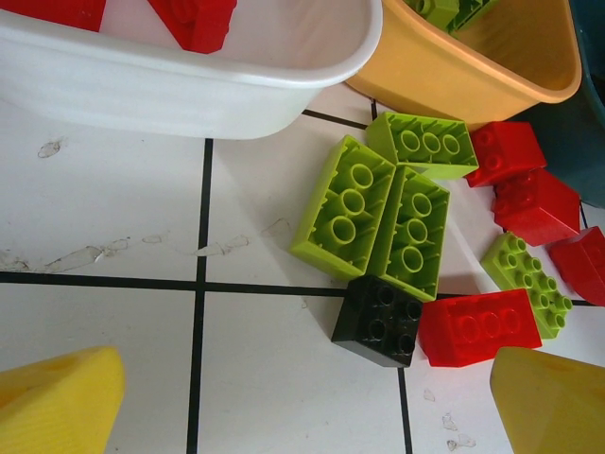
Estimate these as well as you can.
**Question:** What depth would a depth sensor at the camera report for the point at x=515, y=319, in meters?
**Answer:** 0.198 metres

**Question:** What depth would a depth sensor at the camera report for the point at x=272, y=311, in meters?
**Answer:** 0.166 metres

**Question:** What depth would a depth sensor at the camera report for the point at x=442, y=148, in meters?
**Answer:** 0.218 metres

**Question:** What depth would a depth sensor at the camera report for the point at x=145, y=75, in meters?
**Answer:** 0.115 metres

